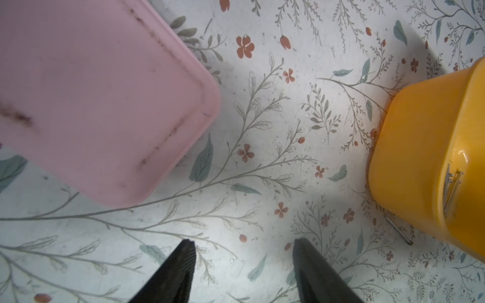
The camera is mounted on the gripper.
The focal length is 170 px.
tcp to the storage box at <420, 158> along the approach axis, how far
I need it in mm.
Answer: 68 mm
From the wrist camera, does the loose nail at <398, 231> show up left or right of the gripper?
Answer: right
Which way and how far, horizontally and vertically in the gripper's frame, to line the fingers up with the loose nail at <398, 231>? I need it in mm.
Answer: 211 mm right / 106 mm down
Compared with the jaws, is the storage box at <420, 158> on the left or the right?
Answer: right
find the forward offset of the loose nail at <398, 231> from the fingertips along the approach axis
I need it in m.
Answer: 0.096 m
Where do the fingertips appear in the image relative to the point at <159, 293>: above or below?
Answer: above
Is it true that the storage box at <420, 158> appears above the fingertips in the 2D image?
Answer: yes
